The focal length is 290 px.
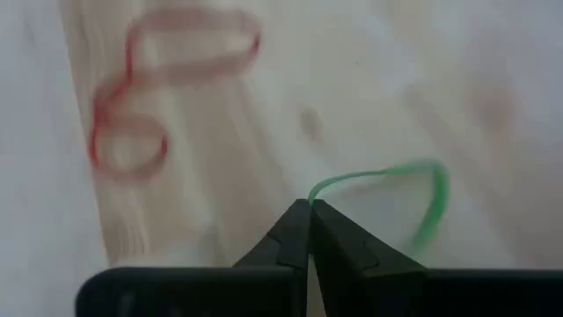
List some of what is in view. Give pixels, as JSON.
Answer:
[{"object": "green band", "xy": [422, 202]}]

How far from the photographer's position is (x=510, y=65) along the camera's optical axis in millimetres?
153

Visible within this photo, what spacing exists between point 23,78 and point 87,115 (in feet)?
0.152

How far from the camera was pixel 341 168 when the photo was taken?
0.127 metres

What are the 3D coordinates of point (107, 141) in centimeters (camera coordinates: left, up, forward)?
(8.1, 0.9, 13.2)

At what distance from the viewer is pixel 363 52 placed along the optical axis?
0.155 meters

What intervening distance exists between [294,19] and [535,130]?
13.6cm

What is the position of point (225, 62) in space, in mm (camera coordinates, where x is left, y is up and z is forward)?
(30, 53, 152)

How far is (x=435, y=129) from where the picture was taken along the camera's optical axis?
0.447 feet

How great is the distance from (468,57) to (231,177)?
0.142 metres

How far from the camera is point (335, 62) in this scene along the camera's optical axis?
15.2 centimetres

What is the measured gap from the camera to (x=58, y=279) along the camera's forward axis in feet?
0.358

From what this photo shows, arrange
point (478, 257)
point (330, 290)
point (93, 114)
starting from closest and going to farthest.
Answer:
point (330, 290), point (478, 257), point (93, 114)

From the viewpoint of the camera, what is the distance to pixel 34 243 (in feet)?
0.375

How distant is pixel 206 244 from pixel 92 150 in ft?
0.230

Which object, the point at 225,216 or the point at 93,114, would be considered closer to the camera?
the point at 225,216

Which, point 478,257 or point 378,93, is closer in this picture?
point 478,257

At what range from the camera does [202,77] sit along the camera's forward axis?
0.147 meters
